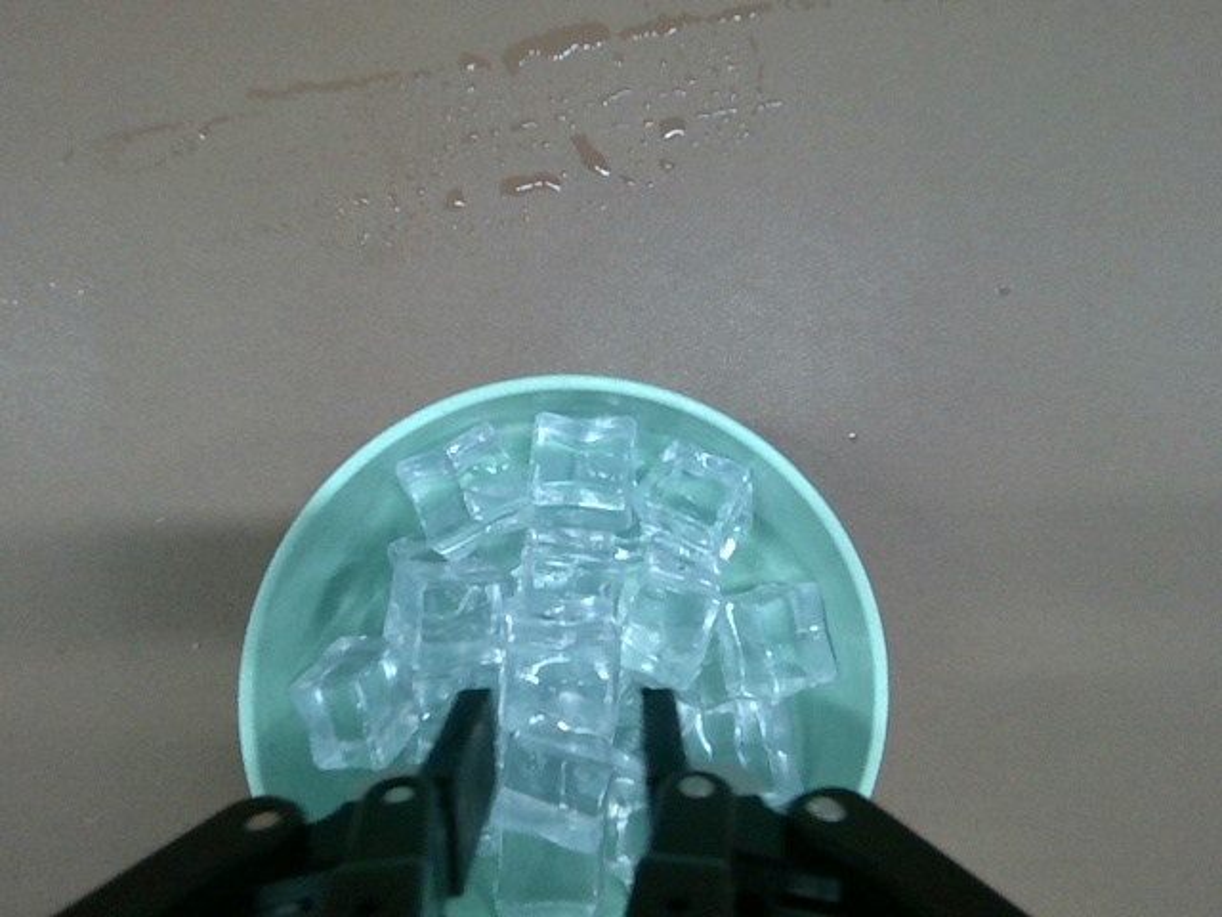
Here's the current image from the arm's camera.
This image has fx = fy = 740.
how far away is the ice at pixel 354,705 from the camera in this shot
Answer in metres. The camera is 0.161 metres from the ice at pixel 354,705.
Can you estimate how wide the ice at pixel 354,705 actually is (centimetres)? Best guess: 2.3 centimetres.
